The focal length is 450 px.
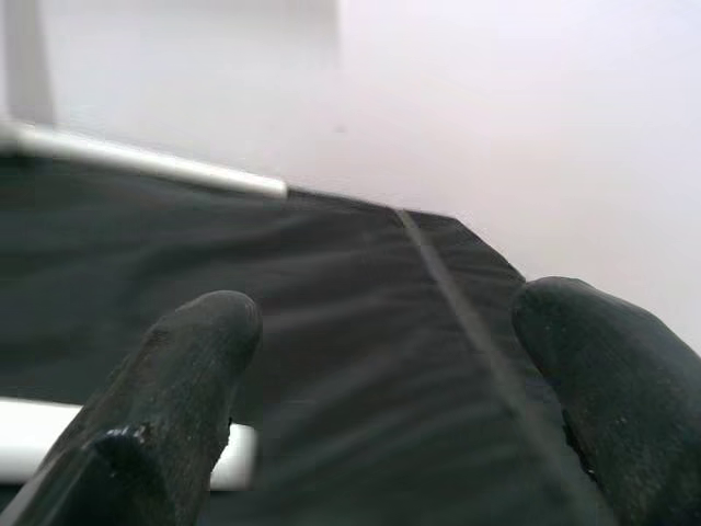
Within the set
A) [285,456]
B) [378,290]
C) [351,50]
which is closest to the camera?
[285,456]

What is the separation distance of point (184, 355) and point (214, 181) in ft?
1.86

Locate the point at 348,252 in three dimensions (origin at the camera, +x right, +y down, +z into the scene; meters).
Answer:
(-0.001, -0.001, 0.489)

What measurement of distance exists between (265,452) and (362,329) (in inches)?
5.67

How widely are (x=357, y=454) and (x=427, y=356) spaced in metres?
0.12

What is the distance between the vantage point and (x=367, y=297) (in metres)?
0.39

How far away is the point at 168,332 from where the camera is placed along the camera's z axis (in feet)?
0.25

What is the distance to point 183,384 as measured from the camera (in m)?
0.07

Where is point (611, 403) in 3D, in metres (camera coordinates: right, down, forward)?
(0.040, 0.023, 0.068)

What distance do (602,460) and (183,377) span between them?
0.217 feet

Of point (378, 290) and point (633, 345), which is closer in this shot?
point (633, 345)

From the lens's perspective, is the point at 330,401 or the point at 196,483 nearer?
the point at 196,483

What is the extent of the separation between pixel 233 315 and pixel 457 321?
32.2 cm

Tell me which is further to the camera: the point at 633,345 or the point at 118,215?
the point at 118,215

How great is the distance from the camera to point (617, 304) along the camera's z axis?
8.0 cm

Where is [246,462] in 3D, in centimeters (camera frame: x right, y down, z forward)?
(-4.5, 9.2, 19.3)

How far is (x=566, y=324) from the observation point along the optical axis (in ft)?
0.27

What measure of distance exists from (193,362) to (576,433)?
0.07m

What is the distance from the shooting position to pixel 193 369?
0.07 meters

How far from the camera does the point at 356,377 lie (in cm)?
27.4

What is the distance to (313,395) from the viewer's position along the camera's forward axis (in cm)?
24.7

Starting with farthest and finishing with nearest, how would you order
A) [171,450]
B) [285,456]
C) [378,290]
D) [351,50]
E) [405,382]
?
[351,50] > [378,290] > [405,382] > [285,456] > [171,450]

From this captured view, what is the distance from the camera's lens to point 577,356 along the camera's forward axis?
77 millimetres
